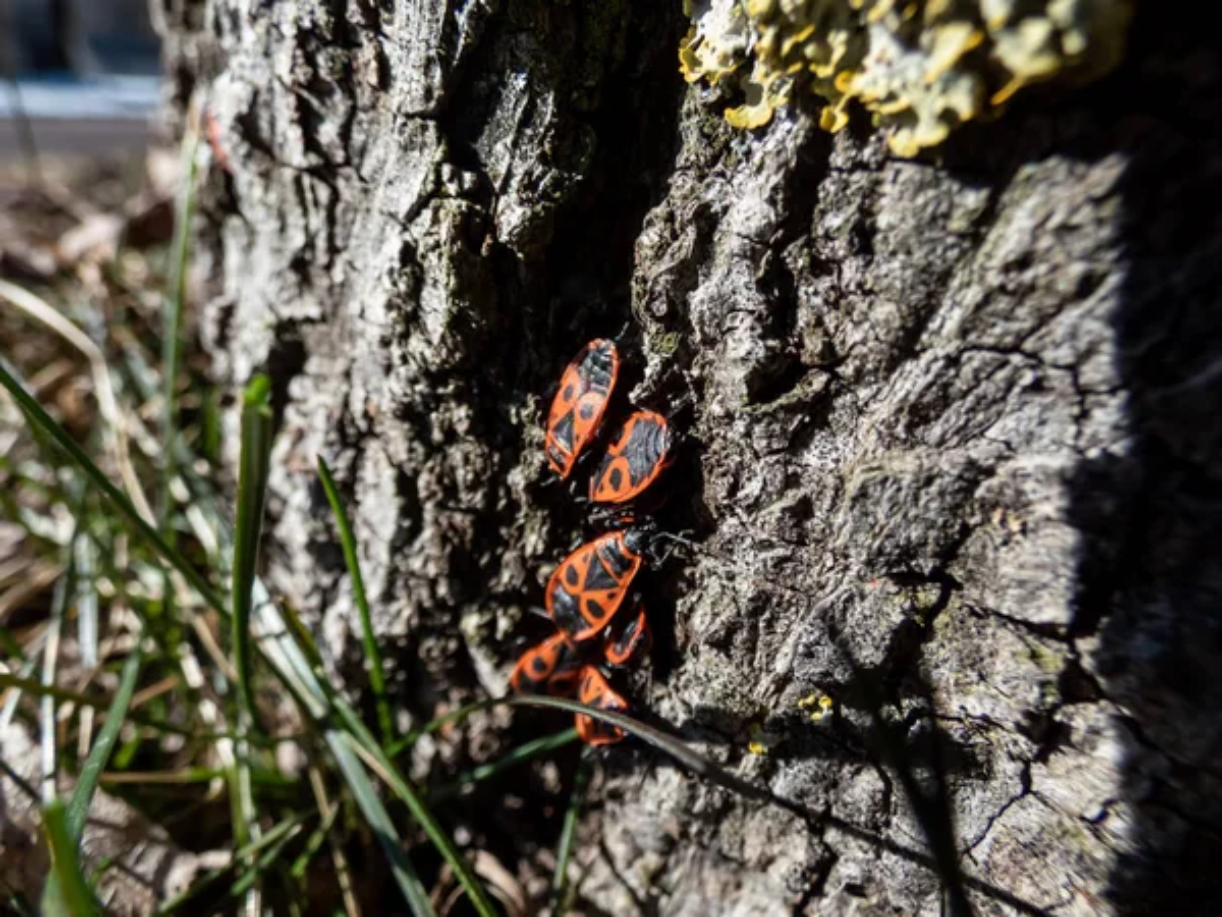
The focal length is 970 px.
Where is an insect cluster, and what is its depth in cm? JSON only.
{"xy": [603, 559], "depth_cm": 6.8}
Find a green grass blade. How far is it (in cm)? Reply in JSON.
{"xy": [178, 314], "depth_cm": 8.7}
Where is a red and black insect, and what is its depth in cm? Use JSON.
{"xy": [581, 404], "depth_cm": 6.4}
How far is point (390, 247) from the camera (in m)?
0.07
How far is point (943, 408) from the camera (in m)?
0.05
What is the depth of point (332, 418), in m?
0.08
